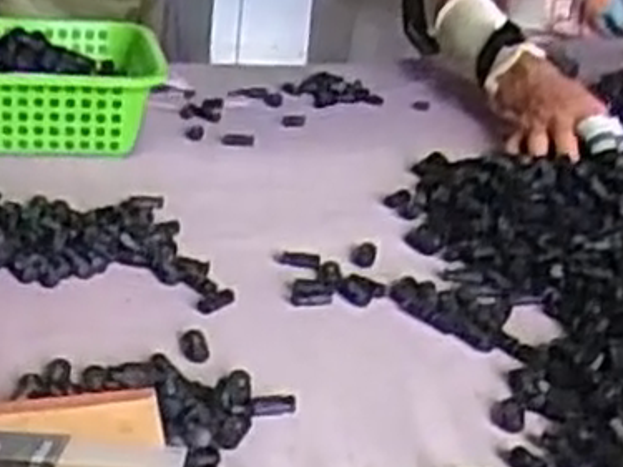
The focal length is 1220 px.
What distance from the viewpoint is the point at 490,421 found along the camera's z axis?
0.724 m

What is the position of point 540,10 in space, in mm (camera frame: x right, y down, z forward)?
(274, -268, 1510)

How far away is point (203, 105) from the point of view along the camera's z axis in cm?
125.7

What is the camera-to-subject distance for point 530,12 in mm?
1508

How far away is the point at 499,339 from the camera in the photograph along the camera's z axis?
81.9 centimetres

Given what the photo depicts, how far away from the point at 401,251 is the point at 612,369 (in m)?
0.239

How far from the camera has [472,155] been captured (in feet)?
3.673

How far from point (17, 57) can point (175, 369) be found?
0.496 metres

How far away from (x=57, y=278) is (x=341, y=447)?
27.3 cm

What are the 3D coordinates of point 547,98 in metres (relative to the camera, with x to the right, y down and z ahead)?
(0.220, -0.126, 1.174)

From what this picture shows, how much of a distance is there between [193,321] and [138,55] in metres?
0.430

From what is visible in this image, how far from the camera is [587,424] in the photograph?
71.1cm

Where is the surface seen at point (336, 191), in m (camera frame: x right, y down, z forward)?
(0.021, -0.036, 1.063)

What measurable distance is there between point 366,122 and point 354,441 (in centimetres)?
63.9

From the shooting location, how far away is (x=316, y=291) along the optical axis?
0.871m

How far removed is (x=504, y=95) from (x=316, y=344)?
1.700 ft

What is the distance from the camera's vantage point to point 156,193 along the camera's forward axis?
1.009m

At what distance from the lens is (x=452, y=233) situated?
96.4cm
